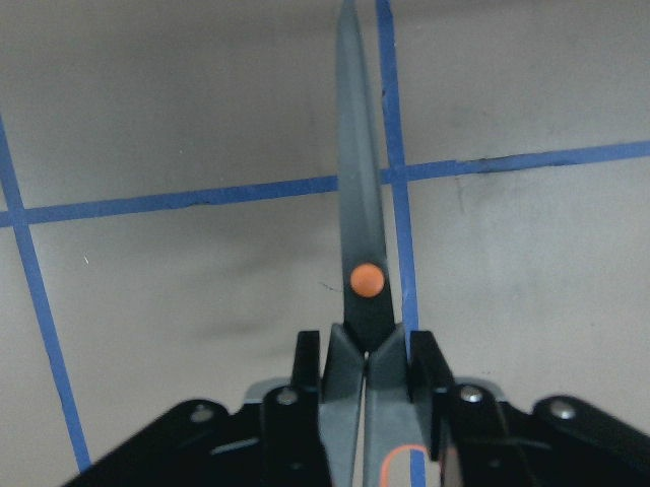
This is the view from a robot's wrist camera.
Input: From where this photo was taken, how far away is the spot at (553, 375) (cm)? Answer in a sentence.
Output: It's roughly 33.3 centimetres from the lens.
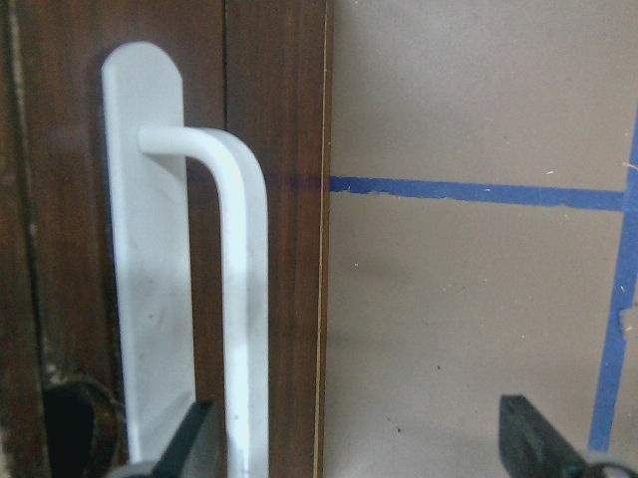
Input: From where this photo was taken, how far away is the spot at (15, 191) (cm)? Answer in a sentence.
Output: It's roughly 9.4 centimetres from the lens.
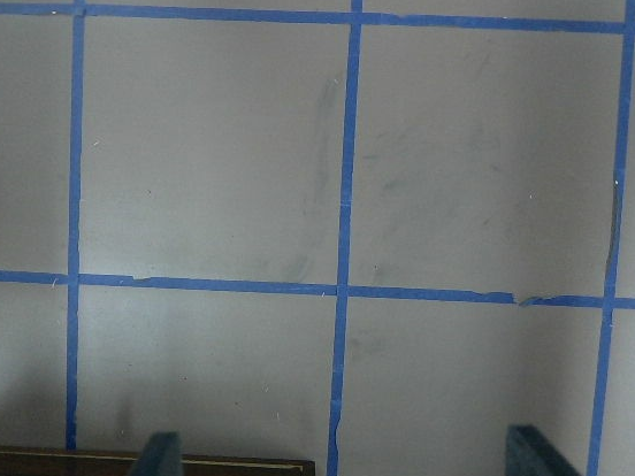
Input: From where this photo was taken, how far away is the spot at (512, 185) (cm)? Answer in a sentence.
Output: It's roughly 47.3 centimetres from the lens.
